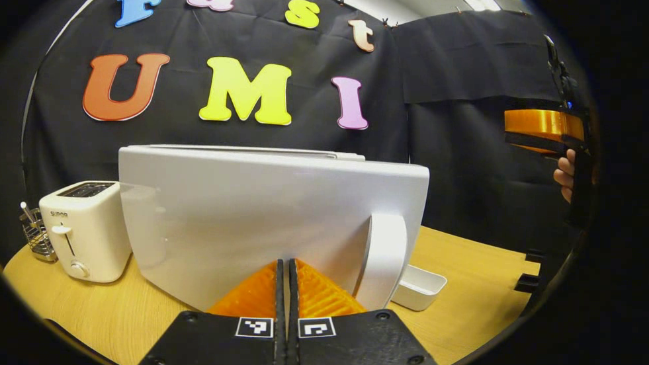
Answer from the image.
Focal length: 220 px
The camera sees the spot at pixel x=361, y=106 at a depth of 0.95 m.
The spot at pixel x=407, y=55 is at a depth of 1.07 m.
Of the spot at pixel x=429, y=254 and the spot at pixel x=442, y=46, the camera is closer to the spot at pixel x=429, y=254.
